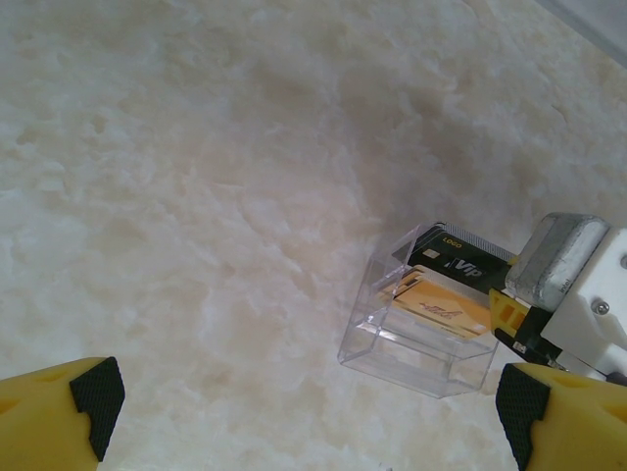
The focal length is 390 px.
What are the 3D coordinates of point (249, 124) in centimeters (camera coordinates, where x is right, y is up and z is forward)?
(-4.9, 9.6, 32.4)

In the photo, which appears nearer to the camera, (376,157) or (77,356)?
(77,356)

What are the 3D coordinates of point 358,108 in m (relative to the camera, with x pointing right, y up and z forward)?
(0.047, 0.121, 0.357)

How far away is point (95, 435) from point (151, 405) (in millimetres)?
215

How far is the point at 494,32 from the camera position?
1.377 ft

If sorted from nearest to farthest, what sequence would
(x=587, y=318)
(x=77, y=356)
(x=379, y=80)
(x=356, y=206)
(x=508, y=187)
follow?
(x=587, y=318) < (x=77, y=356) < (x=356, y=206) < (x=379, y=80) < (x=508, y=187)

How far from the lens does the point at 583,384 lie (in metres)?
0.08

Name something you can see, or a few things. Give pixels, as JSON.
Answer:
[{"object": "clear box", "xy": [421, 339]}]

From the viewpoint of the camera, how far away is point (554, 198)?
414 millimetres

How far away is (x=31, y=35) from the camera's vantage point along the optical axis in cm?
28.4

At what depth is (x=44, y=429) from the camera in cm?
6.9

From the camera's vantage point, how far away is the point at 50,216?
272mm

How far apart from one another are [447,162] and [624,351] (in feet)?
0.83

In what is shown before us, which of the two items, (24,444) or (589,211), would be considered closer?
(24,444)

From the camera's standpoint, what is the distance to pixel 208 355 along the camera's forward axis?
29.0cm

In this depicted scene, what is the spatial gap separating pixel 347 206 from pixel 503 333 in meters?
0.16

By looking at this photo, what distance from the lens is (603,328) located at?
0.520 feet

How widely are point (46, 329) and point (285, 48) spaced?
0.29 m
